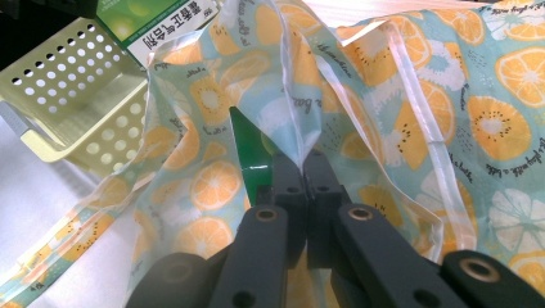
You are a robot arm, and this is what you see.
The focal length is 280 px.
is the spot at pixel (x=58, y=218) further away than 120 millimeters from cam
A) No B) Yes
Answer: B
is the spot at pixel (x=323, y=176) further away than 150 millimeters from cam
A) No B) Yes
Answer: A
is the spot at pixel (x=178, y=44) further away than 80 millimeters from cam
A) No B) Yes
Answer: B
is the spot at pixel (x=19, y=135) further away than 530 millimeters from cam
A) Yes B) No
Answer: B
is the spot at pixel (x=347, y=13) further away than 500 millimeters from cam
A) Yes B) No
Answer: B
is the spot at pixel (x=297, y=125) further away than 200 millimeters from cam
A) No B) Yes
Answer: A
